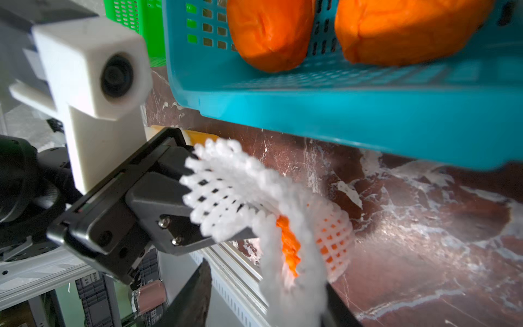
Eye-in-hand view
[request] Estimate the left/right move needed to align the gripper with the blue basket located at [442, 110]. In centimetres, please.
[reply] 4.5cm to the right
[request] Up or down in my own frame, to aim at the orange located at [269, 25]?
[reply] Up
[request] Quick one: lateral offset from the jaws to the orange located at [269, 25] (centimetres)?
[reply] 0.9cm to the right
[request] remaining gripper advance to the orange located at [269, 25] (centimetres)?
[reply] Roughly 9.4cm
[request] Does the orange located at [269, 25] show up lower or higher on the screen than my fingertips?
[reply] Higher
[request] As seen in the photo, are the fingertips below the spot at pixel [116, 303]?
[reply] No
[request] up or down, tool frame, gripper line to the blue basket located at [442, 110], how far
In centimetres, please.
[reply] 7.9cm up
